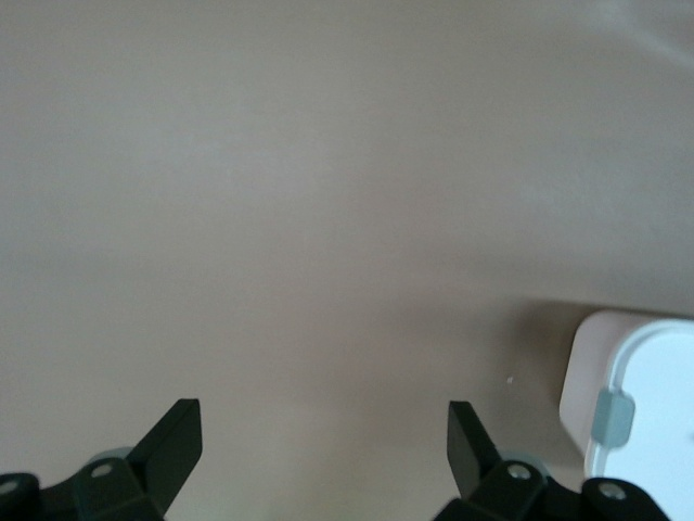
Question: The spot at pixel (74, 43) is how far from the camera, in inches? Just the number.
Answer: 23.0

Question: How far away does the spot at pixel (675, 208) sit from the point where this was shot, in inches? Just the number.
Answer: 23.3

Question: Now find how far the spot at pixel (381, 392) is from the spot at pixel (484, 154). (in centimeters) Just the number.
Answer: 38.1

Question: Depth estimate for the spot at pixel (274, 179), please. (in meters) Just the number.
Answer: 0.602

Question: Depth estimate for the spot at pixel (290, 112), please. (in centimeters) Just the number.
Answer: 58.8

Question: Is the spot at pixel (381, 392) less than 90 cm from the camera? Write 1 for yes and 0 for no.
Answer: 1

